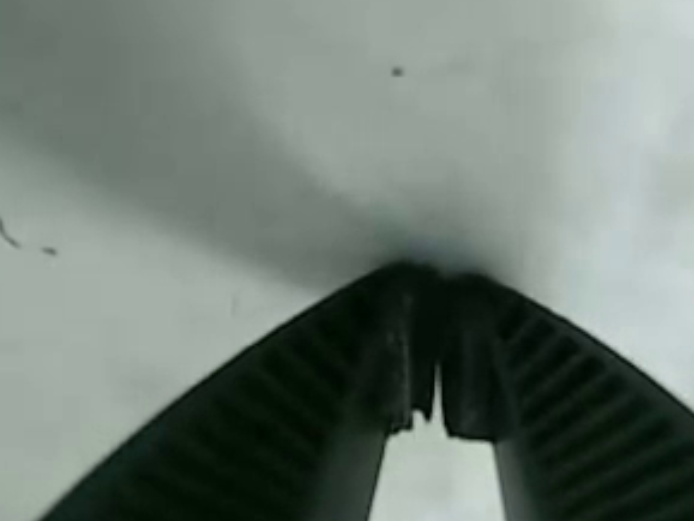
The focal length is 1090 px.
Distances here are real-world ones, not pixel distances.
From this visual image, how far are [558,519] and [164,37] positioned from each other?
0.084m

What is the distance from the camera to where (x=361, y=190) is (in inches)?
6.32

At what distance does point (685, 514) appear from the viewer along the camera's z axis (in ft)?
0.308

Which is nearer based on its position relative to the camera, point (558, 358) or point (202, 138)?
point (558, 358)

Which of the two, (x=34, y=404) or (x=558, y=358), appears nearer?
(x=558, y=358)

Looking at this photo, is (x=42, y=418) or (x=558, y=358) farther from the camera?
(x=42, y=418)

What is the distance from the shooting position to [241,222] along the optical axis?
0.167 meters

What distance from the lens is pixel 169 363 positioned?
0.188m

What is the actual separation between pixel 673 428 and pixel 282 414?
3.7 centimetres

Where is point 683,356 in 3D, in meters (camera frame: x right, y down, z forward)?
(0.054, 0.016, 0.175)

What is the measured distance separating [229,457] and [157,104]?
6.6 centimetres

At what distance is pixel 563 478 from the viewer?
0.100 meters

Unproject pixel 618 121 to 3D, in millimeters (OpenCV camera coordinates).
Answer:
(37, -19, 147)

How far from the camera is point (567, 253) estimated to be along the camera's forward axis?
16.4cm

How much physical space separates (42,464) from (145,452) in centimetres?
11.0

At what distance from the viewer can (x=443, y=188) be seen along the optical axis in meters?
0.159

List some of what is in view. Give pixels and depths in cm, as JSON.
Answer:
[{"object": "bare table", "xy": [200, 10], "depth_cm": 14.3}]

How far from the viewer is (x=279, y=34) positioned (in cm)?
14.4
